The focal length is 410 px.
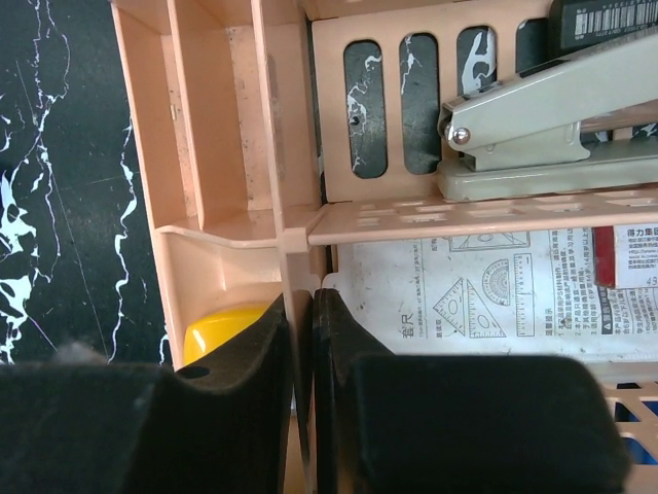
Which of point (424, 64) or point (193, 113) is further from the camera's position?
point (424, 64)

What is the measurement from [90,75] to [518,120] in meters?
0.19

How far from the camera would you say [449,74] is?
0.17 m

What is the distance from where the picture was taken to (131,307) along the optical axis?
0.21 metres

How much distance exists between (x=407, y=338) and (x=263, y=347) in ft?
0.36

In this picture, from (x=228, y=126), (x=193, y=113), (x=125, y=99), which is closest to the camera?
(x=193, y=113)

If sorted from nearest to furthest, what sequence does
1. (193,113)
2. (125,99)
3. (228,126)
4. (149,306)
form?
(193,113), (228,126), (125,99), (149,306)

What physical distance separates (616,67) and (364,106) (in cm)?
9.2

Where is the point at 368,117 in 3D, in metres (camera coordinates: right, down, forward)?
(0.017, -0.059, 0.179)

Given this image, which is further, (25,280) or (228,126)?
(25,280)

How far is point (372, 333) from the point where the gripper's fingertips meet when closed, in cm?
5.0

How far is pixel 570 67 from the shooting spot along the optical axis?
13.2 centimetres

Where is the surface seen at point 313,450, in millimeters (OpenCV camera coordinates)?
(-5, 61, 123)

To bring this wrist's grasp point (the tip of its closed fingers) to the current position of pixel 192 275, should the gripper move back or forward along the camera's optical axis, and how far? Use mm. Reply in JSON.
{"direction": "forward", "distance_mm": 22}

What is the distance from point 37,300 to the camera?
216mm

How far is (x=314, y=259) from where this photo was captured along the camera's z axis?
0.436 feet

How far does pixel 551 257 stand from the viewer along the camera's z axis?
167 mm

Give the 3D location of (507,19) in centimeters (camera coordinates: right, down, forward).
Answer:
(7.2, -9.4, 16.2)

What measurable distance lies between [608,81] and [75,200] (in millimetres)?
233

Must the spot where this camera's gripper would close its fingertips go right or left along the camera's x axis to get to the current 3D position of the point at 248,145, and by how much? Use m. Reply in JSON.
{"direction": "left", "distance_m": 0.027}

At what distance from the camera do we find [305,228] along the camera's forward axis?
0.11 metres

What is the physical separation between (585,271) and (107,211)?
0.22 meters

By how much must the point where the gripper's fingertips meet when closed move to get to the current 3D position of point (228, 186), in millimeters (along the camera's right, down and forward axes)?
(-32, -42, 10)

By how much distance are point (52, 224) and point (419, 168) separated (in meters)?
0.19

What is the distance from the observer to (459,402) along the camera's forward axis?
3.2 cm

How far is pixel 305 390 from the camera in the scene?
118mm

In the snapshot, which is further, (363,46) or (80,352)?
(80,352)
